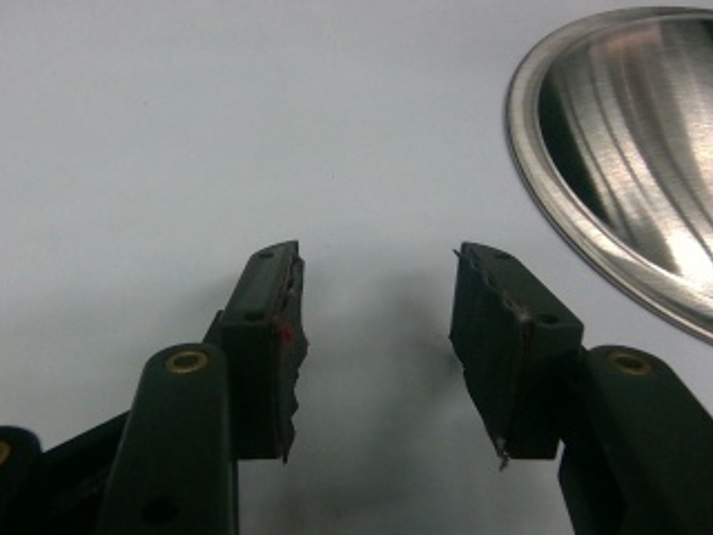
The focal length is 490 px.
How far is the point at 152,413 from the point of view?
0.054 metres

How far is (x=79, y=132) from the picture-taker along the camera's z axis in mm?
146

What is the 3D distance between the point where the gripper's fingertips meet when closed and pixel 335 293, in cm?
1.2

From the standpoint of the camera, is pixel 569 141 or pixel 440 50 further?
pixel 440 50

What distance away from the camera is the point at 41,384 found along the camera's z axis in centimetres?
10.4

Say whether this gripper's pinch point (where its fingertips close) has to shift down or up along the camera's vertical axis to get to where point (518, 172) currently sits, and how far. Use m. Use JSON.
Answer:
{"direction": "up", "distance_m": 0.036}

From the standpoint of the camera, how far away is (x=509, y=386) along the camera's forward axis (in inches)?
2.80

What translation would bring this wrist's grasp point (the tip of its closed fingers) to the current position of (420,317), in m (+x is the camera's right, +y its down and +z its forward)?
(0.011, 0.004, 0.005)

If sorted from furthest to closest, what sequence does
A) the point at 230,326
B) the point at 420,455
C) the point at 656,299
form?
the point at 656,299
the point at 420,455
the point at 230,326

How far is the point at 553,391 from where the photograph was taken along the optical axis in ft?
0.227

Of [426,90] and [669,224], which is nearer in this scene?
[669,224]

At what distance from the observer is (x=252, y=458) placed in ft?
0.230

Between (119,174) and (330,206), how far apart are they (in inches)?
2.47

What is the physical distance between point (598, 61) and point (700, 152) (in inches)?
1.85

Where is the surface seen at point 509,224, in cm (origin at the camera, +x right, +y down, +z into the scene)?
(4.2, -1.2, 13.5)

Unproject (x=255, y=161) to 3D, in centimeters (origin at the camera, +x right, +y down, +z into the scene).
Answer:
(-3.0, -3.1, 14.3)

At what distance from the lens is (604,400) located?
0.058m

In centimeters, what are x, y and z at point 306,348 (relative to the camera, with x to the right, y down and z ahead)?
(-1.1, 1.8, 10.8)

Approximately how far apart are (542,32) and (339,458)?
169 millimetres

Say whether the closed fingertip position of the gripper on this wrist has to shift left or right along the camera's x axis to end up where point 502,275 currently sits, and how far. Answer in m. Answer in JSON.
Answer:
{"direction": "right", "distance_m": 0.020}

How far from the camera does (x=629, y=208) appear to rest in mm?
135

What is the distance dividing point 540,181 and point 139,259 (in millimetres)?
112

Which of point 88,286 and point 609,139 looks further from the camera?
point 609,139

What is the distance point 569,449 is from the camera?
6.5cm

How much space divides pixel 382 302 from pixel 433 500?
4.5 cm

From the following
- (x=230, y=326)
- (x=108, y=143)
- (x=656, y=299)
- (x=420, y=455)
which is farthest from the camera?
(x=108, y=143)

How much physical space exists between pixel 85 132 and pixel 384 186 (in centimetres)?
9.4
